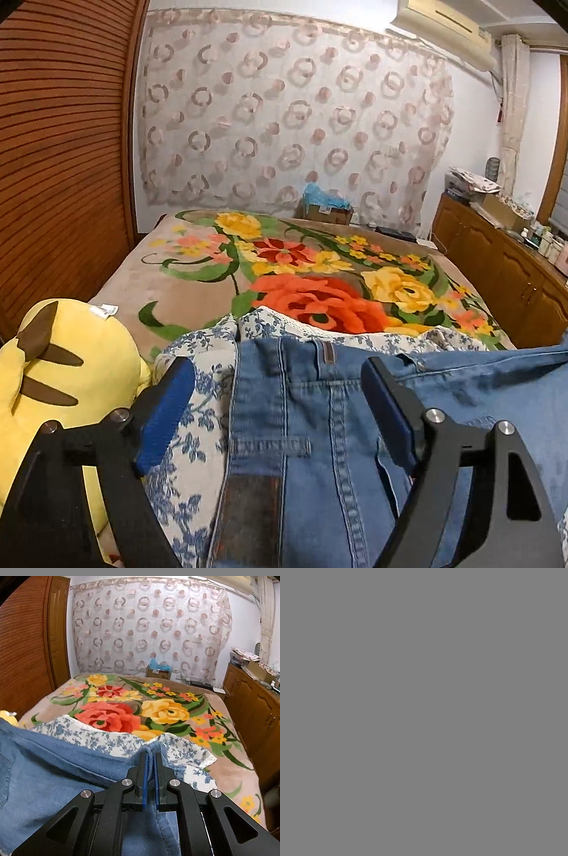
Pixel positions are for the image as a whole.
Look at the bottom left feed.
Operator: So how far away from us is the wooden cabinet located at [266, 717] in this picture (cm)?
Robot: 77.6 cm or so.
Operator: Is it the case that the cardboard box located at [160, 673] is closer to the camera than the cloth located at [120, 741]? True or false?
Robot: false
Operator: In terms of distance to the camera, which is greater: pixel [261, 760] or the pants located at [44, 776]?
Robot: Pixel [261, 760] is the more distant one.
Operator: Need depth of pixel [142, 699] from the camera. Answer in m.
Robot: 0.922 m.
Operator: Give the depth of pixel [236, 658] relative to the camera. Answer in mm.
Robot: Somewhere near 1292 mm.
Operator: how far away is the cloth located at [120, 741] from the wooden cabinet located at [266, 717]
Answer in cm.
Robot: Estimated: 119.0 cm.
